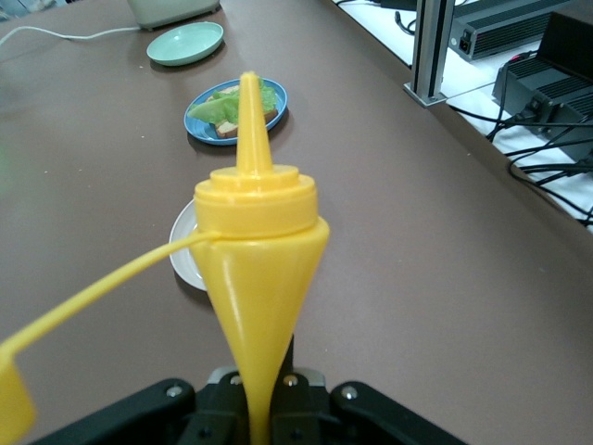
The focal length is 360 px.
Q1. How much distance separates the camera from the point at [505, 260]? Round it. Write numbers in words.
A1. forty-two centimetres

Q2. Is the camera more than 30 centimetres away from the point at [486, 37]?
A2. yes

Q3. Find the depth of the point at [486, 217]. Round it. Write numbers in words.
A3. forty-six centimetres

Q4. distance camera the point at [398, 378]
Round it. Write numbers in words.
A4. thirty-six centimetres

Q5. how far away is the point at [168, 124] from the camera in this shot
Round it. Write numbers in words.
A5. seventy-two centimetres

Q6. What's the distance from my viewpoint to the point at [137, 18]? Round it. Write numbers in words.
A6. one hundred one centimetres

Q7. For this image, determine the depth of the point at [578, 231]. Round it. Write numbers in words.
A7. forty-three centimetres

Q8. Measure the straight-line distance from the point at [486, 217] to the point at [398, 378]. Round it. Write numbers in words.
A8. twenty-four centimetres

